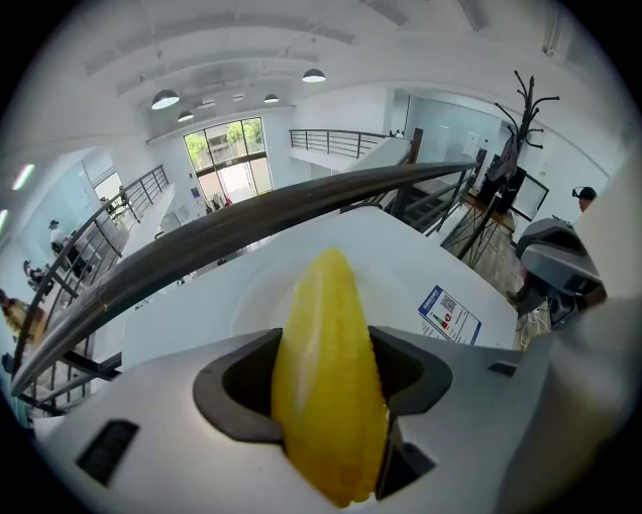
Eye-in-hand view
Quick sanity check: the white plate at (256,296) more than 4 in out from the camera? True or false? true
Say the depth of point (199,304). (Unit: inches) The camera is 5.4 in from point (199,304).
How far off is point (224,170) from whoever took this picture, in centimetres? Its depth is about 580.8 cm.
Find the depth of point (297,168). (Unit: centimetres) About 711.9 cm.
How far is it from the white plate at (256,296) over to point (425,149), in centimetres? roughly 607.4 cm
